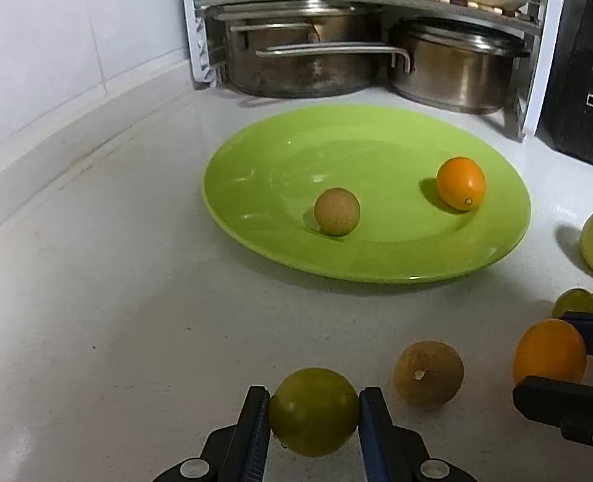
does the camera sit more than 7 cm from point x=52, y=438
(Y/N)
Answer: Y.
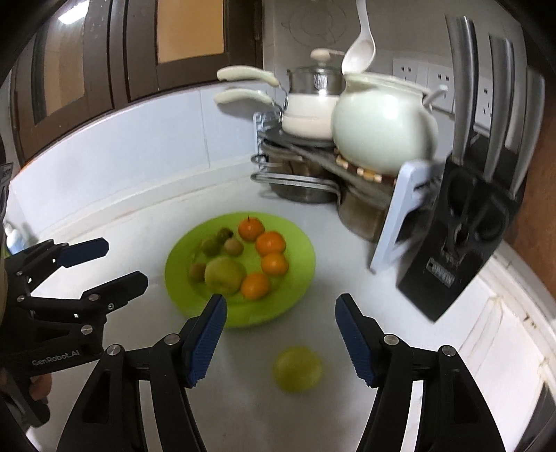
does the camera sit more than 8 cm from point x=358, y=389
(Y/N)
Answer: Y.
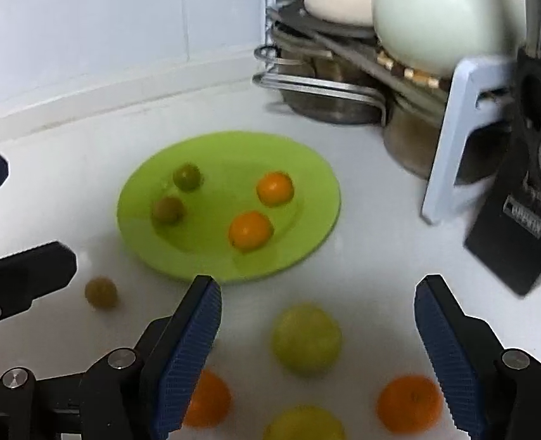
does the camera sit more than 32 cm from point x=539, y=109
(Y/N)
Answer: N.
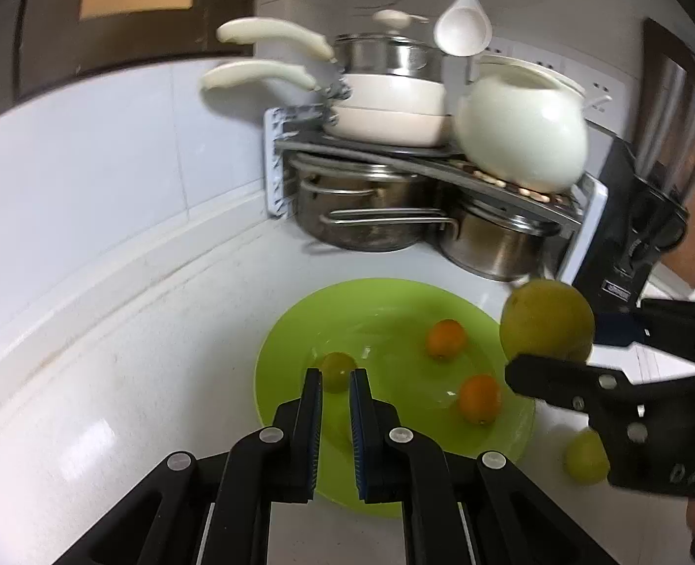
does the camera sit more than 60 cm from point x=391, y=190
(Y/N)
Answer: N.
